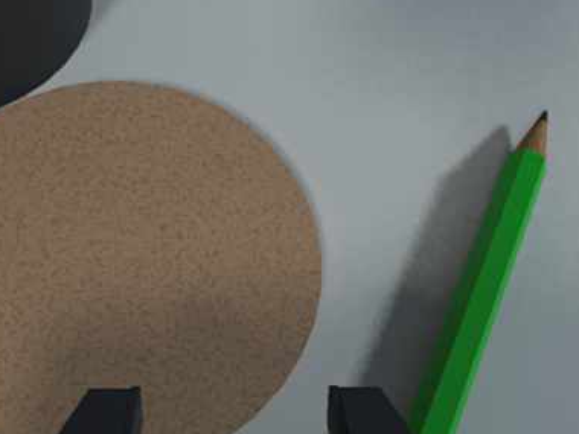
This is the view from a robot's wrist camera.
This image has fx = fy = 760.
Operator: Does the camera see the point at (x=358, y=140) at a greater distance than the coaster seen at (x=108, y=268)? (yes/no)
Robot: yes
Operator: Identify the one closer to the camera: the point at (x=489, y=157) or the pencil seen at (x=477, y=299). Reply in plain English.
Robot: Pretty sure it's the pencil seen at (x=477, y=299).
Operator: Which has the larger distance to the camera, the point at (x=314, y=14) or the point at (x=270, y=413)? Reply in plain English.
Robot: The point at (x=314, y=14) is further.
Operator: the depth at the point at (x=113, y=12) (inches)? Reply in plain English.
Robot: It's 7.9 inches away.
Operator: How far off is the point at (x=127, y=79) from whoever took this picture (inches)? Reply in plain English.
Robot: The point at (x=127, y=79) sits about 7.5 inches away.
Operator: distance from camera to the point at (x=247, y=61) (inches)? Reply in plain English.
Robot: That's 7.9 inches.
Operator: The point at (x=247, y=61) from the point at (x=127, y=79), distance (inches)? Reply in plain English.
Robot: Approximately 1.3 inches.
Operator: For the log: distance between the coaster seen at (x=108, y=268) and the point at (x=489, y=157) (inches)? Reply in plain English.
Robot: Around 4.1 inches, point to point.
